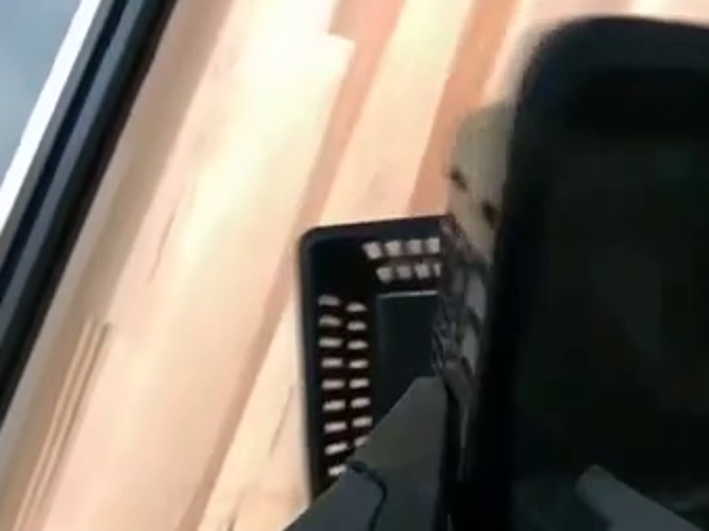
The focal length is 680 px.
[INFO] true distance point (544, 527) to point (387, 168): 215mm.
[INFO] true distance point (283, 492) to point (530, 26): 204mm.
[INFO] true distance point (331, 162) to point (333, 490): 215mm.
